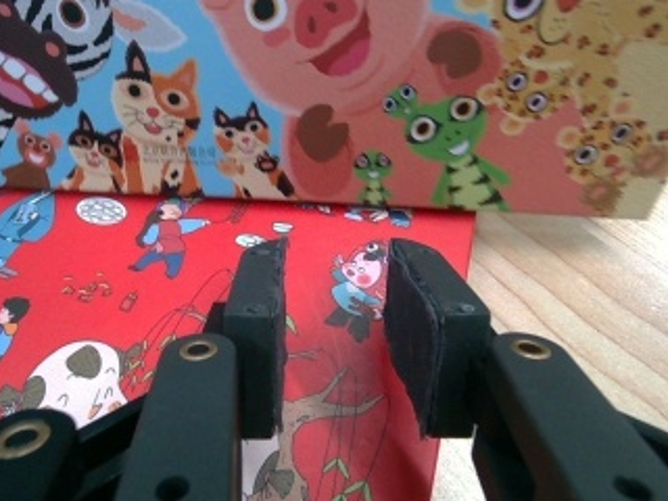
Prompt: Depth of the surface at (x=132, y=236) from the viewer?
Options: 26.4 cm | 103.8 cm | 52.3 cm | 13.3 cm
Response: 13.3 cm

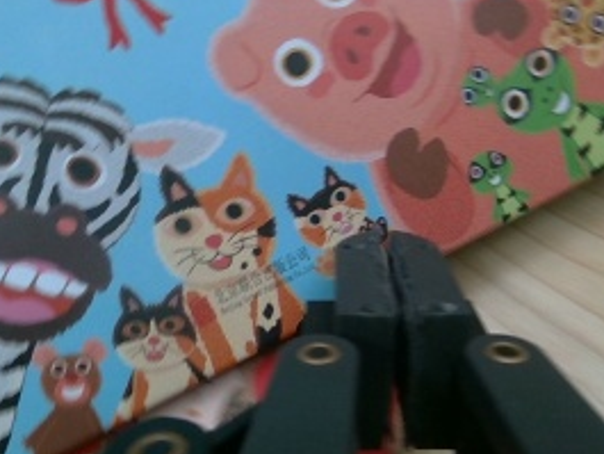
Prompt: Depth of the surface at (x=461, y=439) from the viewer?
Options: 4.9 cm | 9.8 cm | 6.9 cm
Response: 6.9 cm

